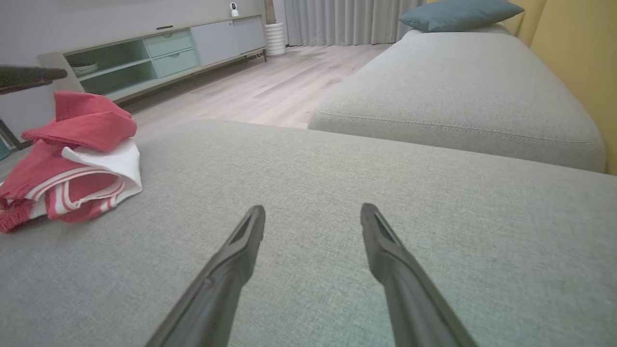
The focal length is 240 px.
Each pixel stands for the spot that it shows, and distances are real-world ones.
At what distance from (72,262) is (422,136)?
0.521 m

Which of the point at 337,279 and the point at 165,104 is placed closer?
the point at 337,279

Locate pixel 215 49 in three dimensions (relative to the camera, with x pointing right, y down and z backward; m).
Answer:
(-0.897, -1.372, -2.246)

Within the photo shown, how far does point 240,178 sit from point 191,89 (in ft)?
7.819

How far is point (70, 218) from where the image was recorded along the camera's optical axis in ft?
0.770

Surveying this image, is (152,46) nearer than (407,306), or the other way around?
(407,306)

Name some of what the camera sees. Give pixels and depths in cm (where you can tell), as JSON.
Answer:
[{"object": "teal pillow", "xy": [460, 14], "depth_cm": 115.3}, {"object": "low cabinet", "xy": [159, 53], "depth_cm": 183.6}, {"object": "garment", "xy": [82, 126], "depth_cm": 26.2}, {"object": "yellow wall", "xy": [573, 44]}]

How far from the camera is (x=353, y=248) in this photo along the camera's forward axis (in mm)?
176

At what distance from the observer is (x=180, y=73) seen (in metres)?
2.013

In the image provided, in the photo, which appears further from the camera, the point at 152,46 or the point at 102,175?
the point at 152,46

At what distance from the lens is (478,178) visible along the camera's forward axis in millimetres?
233

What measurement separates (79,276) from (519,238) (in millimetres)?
350

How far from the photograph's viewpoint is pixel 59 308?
17.3cm

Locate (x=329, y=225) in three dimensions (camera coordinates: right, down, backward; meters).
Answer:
(0.017, 0.027, -0.197)

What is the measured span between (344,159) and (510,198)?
0.164 meters

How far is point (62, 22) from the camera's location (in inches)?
58.37

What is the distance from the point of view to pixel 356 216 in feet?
0.661

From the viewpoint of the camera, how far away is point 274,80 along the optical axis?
84.70 inches
